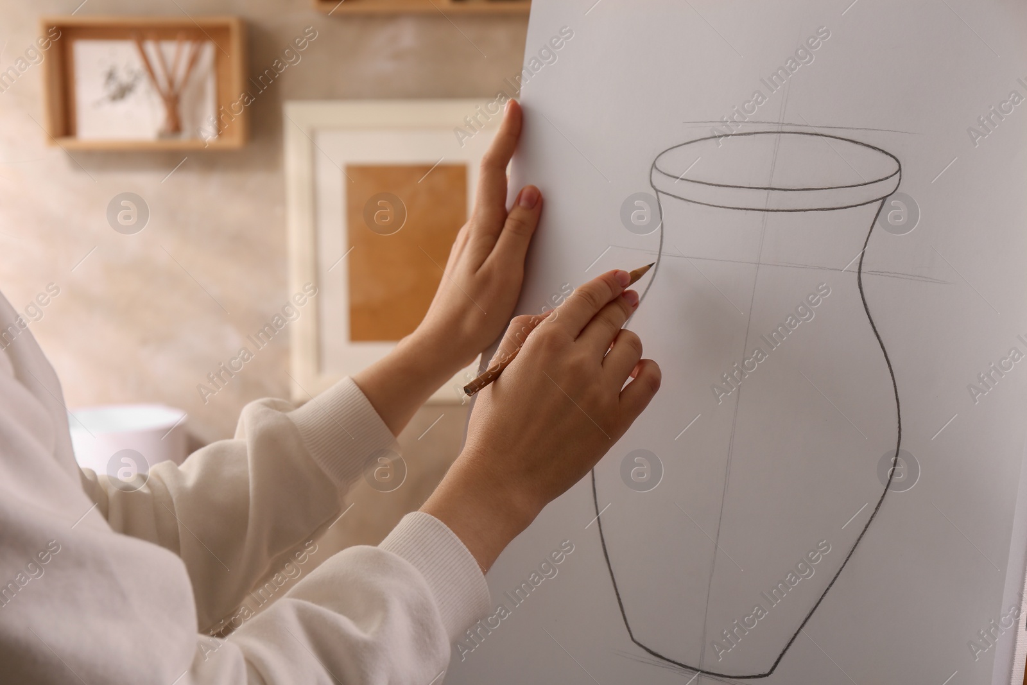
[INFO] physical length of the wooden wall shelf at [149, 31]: 0.26 m
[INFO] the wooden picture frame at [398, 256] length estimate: 0.40 m
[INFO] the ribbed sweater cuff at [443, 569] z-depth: 0.59 m
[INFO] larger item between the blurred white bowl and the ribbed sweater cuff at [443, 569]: the blurred white bowl
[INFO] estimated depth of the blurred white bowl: 1.19 m
